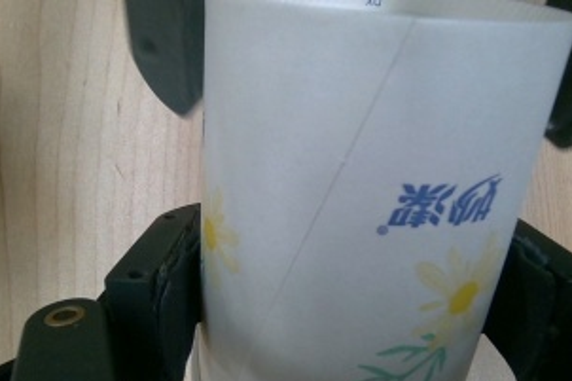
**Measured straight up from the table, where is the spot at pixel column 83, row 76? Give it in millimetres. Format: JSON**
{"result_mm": 0}

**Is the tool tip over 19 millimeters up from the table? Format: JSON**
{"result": true}

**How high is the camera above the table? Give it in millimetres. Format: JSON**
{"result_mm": 156}

